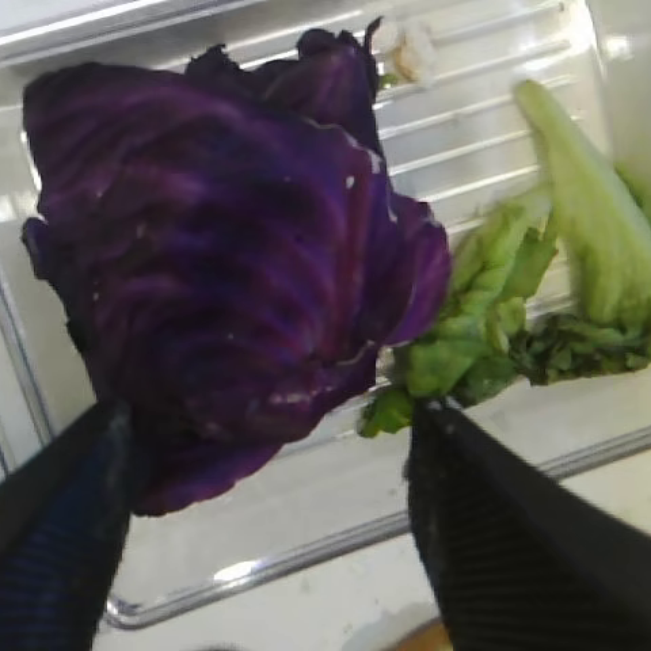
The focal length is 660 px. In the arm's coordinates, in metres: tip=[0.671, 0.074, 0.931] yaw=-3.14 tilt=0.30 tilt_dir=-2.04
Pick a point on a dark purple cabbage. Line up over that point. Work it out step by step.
Dark purple cabbage: pixel (228, 247)
Going straight down, the gripper lands at: (241, 381)
Error right in the picture ≈ -0.004 m
Error up in the picture ≈ 0.034 m
Picture right, in the arm's axes = (cos(yaw), sin(yaw)) = (cos(-3.14), sin(-3.14)) = (-1.000, -0.002)
Picture up, in the arm's axes = (-sin(yaw), cos(yaw)) = (0.002, -1.000)
Move = error right × picture right + error up × picture up = -0.004 × (-1.000, -0.002) + 0.034 × (0.002, -1.000) = (0.004, -0.034) m
Goal = tip + move = (0.671, 0.074) + (0.004, -0.034) = (0.675, 0.040) m
Length of the move = √(0.004² + (-0.034)²) = 0.034 m
Already lined up (within 0.02 m)? 0.034 ≥ 0.02, so no
